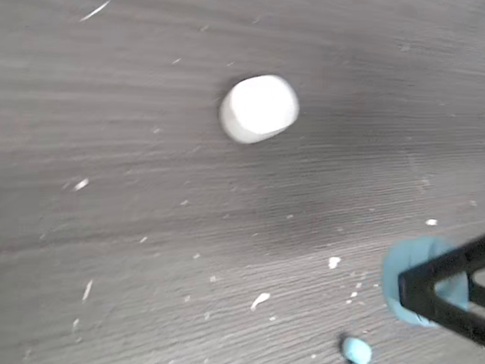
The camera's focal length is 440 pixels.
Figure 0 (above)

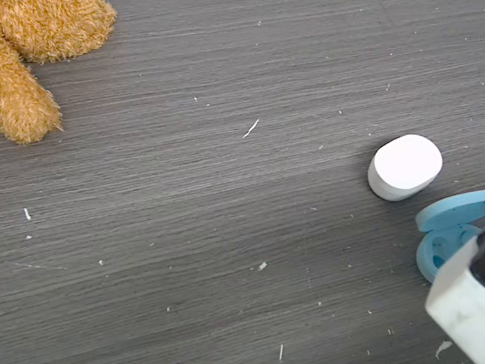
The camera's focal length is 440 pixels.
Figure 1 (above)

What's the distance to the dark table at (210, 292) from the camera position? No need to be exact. Approximately 308 millimetres.
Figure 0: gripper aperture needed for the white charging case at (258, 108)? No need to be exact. Approximately 44 millimetres.
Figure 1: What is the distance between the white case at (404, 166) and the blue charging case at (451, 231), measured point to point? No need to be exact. Approximately 56 millimetres.
